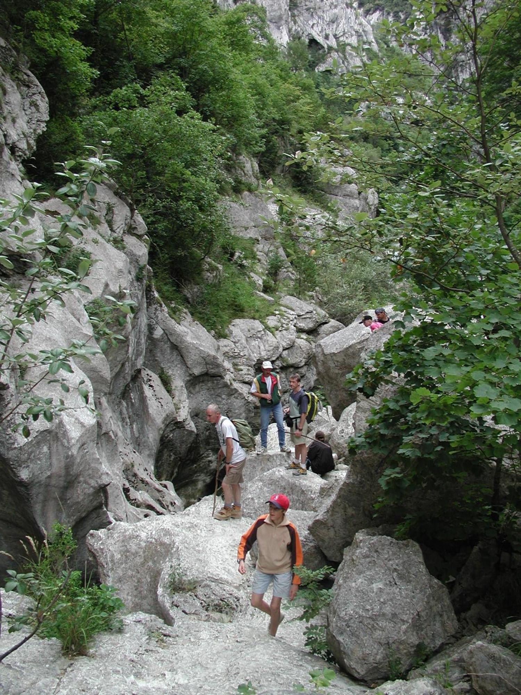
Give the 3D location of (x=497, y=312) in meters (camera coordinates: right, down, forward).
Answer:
(1.79, -0.27, 4.09)

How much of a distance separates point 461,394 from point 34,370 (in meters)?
5.74

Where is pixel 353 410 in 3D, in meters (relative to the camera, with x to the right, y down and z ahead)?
(2.19, 1.47, 12.69)

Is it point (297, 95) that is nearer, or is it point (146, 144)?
point (146, 144)

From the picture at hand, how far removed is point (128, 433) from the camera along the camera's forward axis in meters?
11.8

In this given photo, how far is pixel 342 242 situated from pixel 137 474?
7.30m

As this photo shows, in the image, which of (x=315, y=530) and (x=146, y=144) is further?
(x=146, y=144)

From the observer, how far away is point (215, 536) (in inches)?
286

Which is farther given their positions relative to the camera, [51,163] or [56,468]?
[51,163]

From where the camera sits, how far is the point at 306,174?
34.2 meters

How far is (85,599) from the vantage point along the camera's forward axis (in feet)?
16.4

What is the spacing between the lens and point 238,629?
5773 mm

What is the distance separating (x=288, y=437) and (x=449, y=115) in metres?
9.06

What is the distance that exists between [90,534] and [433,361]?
5.16 metres

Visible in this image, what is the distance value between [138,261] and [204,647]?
975cm

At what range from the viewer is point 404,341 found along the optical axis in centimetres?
531

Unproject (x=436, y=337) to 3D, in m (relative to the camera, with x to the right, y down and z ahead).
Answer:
(1.68, -0.10, 5.16)

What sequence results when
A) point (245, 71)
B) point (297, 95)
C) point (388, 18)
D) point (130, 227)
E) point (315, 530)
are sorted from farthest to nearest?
point (297, 95) > point (245, 71) > point (130, 227) > point (315, 530) > point (388, 18)

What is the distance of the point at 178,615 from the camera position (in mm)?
5918

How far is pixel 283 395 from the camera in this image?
768 inches

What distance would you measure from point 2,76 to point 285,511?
9947 mm

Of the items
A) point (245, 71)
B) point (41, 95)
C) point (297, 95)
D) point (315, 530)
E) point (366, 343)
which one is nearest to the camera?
point (315, 530)

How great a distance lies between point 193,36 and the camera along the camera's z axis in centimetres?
2259
